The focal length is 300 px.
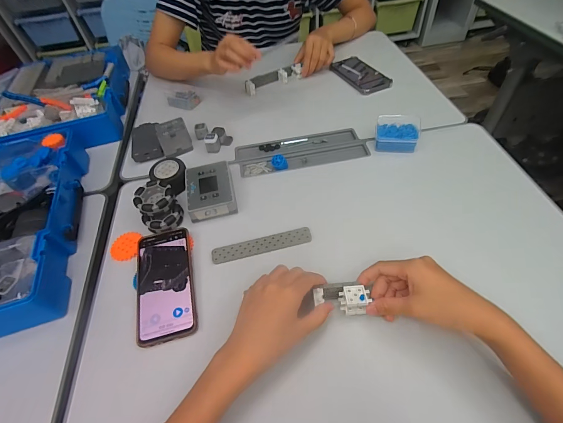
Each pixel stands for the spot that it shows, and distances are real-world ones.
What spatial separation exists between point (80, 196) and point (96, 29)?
1791 millimetres

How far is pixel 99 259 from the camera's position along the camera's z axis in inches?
18.40

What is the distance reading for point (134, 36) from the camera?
125.0 centimetres

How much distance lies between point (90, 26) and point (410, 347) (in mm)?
2260

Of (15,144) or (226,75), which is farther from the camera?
(226,75)

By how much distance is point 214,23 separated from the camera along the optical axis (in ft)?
2.722

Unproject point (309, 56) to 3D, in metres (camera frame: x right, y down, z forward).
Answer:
(0.068, -0.372, 0.732)

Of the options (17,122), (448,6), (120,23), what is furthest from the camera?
(448,6)

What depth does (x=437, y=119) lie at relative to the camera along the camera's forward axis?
630mm

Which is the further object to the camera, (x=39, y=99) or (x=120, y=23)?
(x=120, y=23)

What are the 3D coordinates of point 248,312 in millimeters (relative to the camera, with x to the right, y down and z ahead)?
(-36, 108, 326)

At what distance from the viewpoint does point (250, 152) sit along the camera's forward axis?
60.0 cm

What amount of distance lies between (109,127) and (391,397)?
0.684 metres

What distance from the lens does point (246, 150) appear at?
1.980ft

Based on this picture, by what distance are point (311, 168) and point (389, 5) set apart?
1.865 m

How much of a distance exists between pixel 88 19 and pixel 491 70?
2.311 metres

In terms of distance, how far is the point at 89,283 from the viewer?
0.443 metres

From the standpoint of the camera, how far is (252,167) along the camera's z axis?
1.875 ft

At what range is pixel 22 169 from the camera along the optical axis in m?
0.520

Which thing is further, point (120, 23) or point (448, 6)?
point (448, 6)

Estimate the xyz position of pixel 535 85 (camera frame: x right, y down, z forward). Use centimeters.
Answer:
(96.0, -47.4, 115.2)

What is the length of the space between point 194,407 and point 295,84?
0.687 meters

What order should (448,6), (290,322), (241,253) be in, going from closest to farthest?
(290,322)
(241,253)
(448,6)
